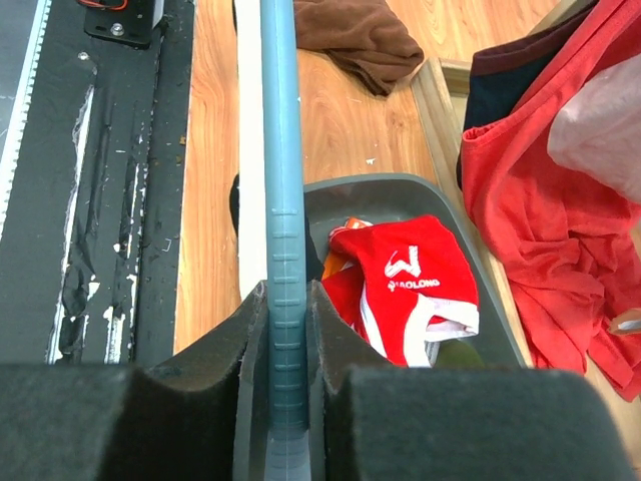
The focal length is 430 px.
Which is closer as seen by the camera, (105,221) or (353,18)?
(105,221)

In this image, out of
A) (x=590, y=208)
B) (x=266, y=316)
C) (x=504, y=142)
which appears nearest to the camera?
(x=266, y=316)

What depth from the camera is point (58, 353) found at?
35.5 cm

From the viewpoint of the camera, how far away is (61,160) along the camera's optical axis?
1.344 ft

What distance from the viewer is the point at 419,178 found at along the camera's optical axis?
1.590 feet

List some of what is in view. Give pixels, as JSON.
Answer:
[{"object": "hanger bar", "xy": [285, 200]}]

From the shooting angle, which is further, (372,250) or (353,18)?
(353,18)

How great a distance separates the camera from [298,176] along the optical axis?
0.390 feet

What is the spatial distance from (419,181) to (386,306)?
173mm

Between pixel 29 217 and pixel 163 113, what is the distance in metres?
0.179

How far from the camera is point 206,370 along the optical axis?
77mm

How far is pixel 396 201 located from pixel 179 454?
0.473 metres

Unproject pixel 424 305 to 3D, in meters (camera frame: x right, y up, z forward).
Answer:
(0.091, -0.057, 0.384)

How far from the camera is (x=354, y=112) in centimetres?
57.0

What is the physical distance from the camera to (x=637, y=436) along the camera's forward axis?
1.776ft

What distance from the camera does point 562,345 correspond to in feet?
1.680

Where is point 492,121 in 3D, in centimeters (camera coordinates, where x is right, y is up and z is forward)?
(17.1, 11.8, 43.3)

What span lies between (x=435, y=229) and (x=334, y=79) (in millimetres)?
272
